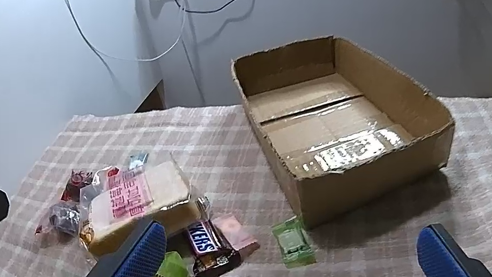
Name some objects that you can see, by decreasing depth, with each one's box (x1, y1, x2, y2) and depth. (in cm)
1. cardboard box: [232, 37, 454, 228], 36.1 cm
2. green snack packet: [272, 217, 316, 268], 24.8 cm
3. pink snack packet: [211, 215, 260, 259], 24.6 cm
4. packaged bread loaf: [80, 157, 205, 256], 24.2 cm

